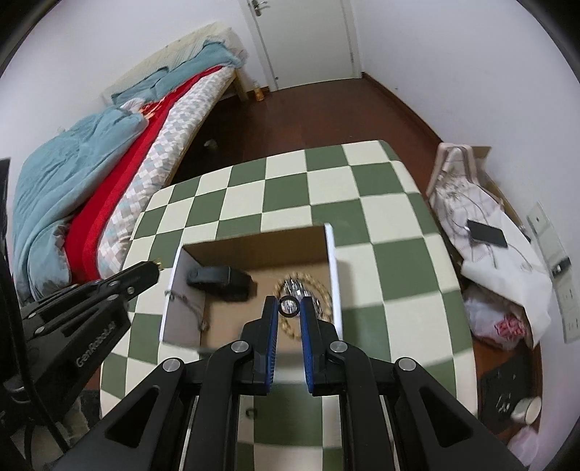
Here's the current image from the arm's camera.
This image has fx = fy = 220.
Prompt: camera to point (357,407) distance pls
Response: Somewhere near 5 cm.

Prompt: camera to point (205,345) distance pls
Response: Somewhere near 25 cm.

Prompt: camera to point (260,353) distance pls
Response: Somewhere near 7 cm.

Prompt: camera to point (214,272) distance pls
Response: Somewhere near 25 cm.

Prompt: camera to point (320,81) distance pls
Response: Somewhere near 179 cm.

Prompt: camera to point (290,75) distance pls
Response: Somewhere near 171 cm.

